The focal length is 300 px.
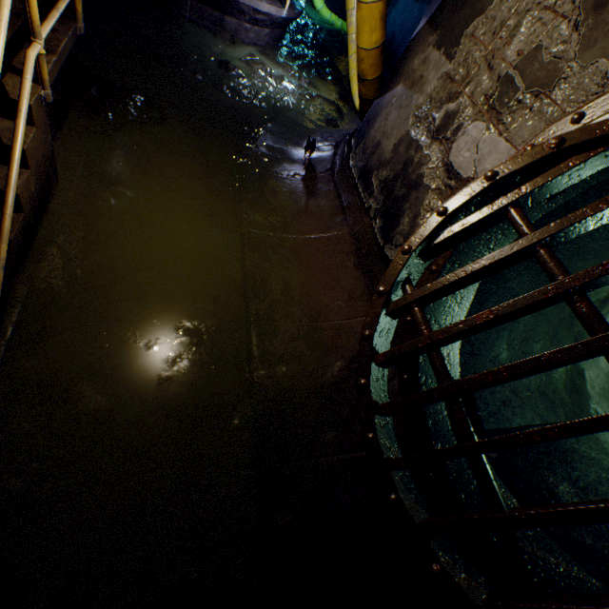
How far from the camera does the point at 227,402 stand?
2.55 m

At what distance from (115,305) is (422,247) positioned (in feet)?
8.07

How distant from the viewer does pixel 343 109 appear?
713cm

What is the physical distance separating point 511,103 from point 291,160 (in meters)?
3.06

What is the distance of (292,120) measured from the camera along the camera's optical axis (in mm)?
5664

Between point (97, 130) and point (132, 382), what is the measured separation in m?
3.05

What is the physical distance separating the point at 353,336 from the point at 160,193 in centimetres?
267

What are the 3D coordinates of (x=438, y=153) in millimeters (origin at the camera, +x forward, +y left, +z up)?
(2986, -1311, 1479)

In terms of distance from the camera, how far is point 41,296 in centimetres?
234

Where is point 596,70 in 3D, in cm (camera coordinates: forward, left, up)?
(190, -182, 146)

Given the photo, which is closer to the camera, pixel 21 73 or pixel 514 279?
pixel 21 73

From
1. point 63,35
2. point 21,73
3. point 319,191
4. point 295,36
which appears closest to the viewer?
point 21,73

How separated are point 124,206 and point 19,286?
1.29m

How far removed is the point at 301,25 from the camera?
910 centimetres

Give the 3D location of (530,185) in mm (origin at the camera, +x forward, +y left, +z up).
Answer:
(1714, -1272, 672)

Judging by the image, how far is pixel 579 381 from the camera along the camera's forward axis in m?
3.83

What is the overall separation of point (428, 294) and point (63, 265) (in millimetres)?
2865

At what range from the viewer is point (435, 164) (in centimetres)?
300

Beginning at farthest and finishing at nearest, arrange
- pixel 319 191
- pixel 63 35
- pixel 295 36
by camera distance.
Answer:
pixel 295 36 > pixel 319 191 > pixel 63 35

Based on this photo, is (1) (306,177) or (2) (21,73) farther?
(1) (306,177)

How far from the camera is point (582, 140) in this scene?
1.57 meters

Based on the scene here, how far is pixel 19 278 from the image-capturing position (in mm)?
2176
